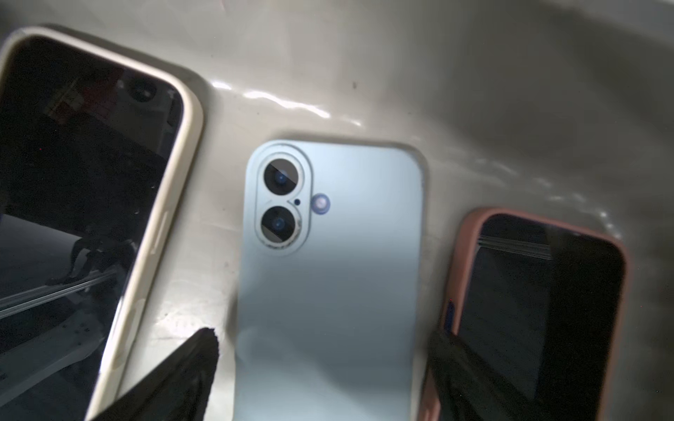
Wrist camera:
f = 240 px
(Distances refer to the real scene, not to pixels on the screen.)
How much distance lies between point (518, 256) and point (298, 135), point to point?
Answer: 4.3 in.
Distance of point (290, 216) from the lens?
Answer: 3.8 in.
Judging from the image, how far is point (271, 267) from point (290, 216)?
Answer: 0.8 in.
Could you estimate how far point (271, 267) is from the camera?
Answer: 3.8 in.
